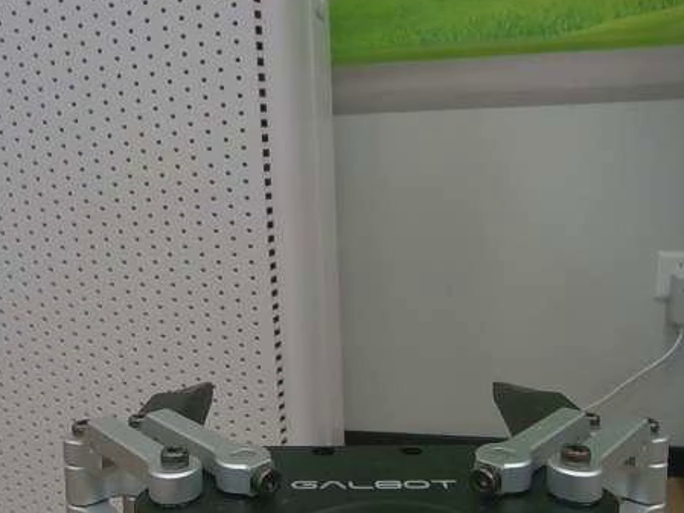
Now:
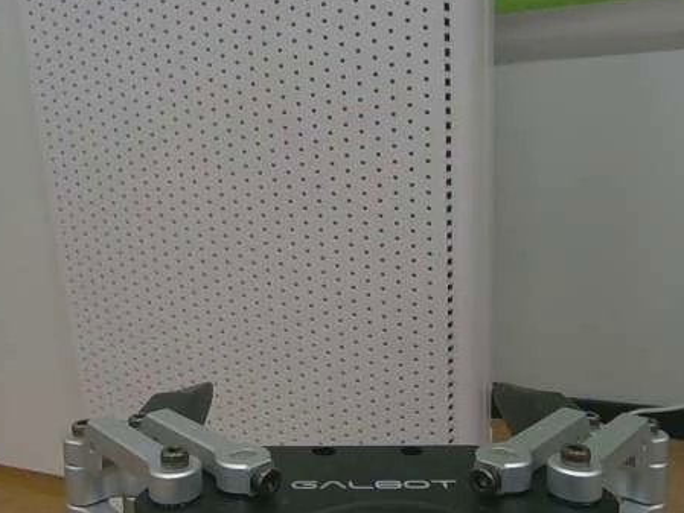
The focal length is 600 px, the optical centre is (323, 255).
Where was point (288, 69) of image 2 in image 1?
[100, 146]
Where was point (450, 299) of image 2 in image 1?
[278, 380]
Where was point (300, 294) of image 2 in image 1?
[125, 378]
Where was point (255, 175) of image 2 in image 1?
[70, 255]
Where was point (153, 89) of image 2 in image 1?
out of view
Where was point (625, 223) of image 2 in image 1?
[471, 268]
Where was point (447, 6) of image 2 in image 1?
[260, 90]
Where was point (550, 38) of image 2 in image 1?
[396, 92]
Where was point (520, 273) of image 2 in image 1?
[376, 318]
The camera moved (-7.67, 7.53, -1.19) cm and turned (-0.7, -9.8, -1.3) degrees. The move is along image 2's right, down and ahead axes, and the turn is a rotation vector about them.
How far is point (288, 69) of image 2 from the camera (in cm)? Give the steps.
In image 1: (100, 146)
Lens distortion: small
Corrected for the turn = (100, 146) rotated by (0.7, 9.8, 1.3) degrees = (213, 140)
Shift in x = 213 - 288 = -75 px
Pixels from centre = 213 - 323 = -110 px
Depth = (focal length · move right - pixels from centre · move ahead) / shift = (600 · (-7.67) - (-110) · (-1.19)) / (-75) = (-4602 - 130.9) / (-75) = -4732.9 / (-75) = 63.1 cm
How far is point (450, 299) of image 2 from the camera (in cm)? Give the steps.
In image 1: (278, 380)
Lens distortion: small
Corrected for the turn = (278, 380) rotated by (0.7, 9.8, 1.3) degrees = (378, 373)
Shift in y = 373 - 299 = 74 px
Pixels from centre = 373 - 255 = 118 px
Depth = (focal length · move down - pixels from centre · move ahead) / shift = (600 · 7.53 - 118 · (-1.19)) / 74 = (4518 - (-140.42)) / 74 = 4658.42 / 74 = 63.0 cm
